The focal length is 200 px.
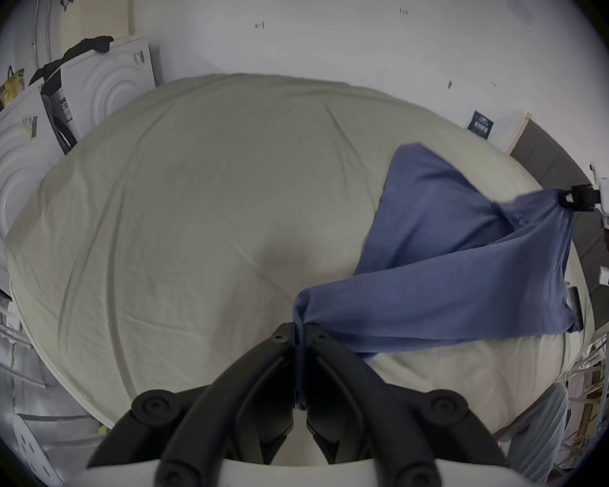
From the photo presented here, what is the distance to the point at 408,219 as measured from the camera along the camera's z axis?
0.23 metres

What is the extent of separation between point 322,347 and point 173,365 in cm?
13.8

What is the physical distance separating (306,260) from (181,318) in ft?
0.43

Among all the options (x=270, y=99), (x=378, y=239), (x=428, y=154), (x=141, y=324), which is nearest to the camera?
(x=141, y=324)

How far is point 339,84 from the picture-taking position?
647 mm

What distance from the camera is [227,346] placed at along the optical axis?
144 millimetres

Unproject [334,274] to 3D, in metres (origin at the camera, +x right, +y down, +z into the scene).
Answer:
(0.029, 0.030, 0.192)

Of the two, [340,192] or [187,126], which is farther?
[187,126]

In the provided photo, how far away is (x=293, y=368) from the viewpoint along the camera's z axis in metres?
0.09

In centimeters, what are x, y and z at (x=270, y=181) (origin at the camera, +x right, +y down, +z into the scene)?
(-4.4, -8.2, 25.3)

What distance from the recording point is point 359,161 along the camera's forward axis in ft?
0.99

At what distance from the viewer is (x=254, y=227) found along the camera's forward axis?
0.21 meters

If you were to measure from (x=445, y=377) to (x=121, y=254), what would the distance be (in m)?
0.38

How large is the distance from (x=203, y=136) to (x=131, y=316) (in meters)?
0.32

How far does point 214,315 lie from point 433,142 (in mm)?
598

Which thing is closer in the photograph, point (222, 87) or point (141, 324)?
point (141, 324)

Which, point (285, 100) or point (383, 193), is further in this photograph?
point (285, 100)

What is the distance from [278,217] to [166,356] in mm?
182

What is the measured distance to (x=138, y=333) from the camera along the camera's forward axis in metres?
0.13

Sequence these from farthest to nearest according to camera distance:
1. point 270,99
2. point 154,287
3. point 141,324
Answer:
point 270,99 > point 154,287 > point 141,324

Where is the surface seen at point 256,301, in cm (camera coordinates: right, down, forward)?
(-4.2, 5.1, 16.9)

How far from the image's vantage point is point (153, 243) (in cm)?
18.4

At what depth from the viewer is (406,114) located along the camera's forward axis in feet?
1.74
